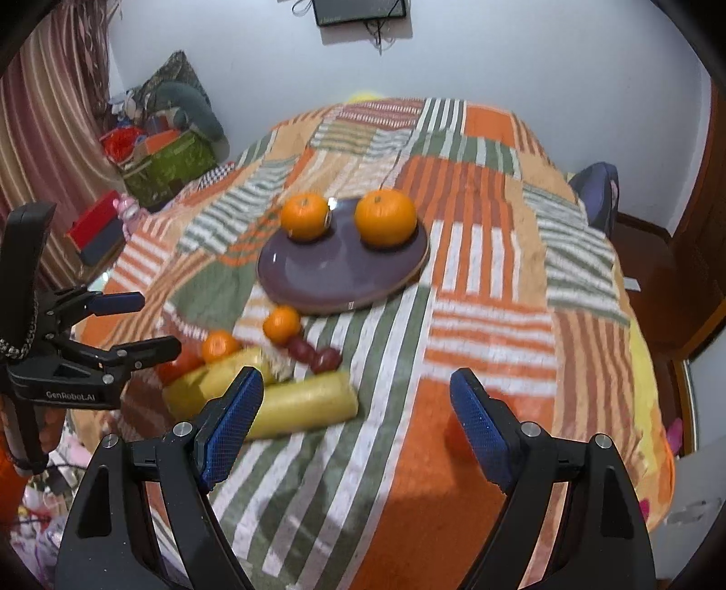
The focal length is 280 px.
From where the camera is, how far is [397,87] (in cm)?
101.3

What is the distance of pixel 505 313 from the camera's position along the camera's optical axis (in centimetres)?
23.1

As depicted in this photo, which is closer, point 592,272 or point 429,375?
point 429,375

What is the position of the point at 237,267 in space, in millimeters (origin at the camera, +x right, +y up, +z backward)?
(-154, 44, -342)

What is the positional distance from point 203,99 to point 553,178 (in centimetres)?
167.5

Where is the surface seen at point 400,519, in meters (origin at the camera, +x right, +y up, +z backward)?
(0.028, -0.134, -0.132)

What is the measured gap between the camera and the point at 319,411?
6.71 inches

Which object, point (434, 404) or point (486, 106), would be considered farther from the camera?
point (486, 106)

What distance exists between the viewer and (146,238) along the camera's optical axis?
37.2cm

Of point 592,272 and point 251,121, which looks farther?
point 251,121

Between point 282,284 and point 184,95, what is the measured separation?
1.575 metres

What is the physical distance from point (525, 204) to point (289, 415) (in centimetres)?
41.8

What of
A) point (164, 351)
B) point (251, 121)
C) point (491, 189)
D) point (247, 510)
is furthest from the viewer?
point (251, 121)

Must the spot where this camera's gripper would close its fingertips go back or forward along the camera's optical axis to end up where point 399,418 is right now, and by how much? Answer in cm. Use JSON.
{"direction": "forward", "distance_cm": 5.5}

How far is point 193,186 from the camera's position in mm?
926

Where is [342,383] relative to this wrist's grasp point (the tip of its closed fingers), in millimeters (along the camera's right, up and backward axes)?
(-9, -17, -48)

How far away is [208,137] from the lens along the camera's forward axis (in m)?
1.273

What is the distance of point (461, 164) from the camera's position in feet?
1.318

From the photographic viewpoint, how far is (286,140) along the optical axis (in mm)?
541

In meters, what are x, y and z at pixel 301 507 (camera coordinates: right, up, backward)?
(-0.033, -0.126, -0.136)

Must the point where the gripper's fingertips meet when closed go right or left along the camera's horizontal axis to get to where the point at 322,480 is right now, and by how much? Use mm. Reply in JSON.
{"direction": "left", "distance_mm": 21}

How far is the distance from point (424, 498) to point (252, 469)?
11.6 centimetres

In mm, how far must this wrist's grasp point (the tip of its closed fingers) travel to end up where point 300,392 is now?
61

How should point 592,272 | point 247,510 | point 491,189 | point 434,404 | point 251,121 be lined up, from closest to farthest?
point 247,510
point 434,404
point 592,272
point 491,189
point 251,121

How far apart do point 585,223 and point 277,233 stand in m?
0.494

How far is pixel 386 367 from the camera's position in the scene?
0.209m

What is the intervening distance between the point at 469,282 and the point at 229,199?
1.408 feet
